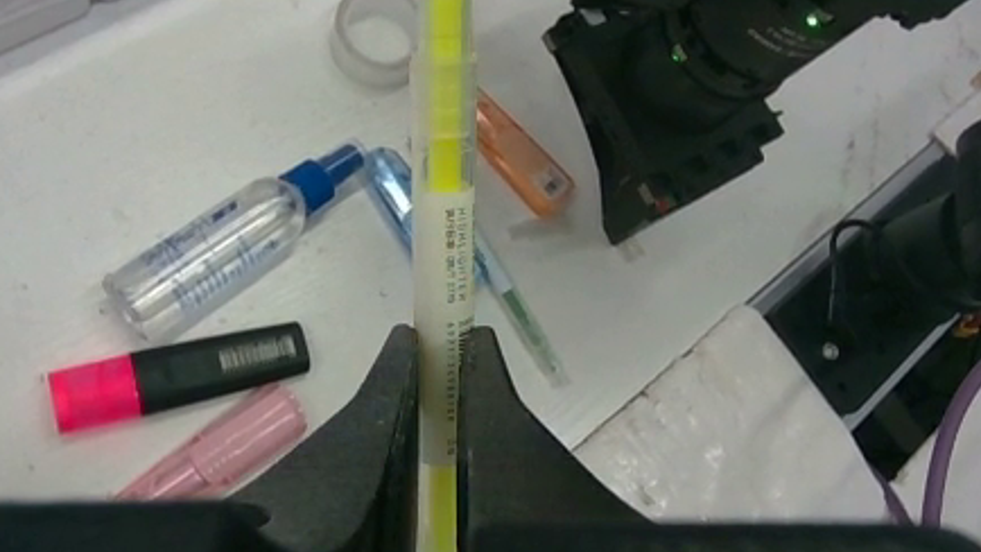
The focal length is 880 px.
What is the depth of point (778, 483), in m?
0.46
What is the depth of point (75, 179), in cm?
39.4
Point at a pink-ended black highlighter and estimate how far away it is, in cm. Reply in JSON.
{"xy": [181, 374], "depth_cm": 36.6}
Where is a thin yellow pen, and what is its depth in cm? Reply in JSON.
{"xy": [441, 57], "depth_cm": 12.6}
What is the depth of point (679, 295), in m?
0.48
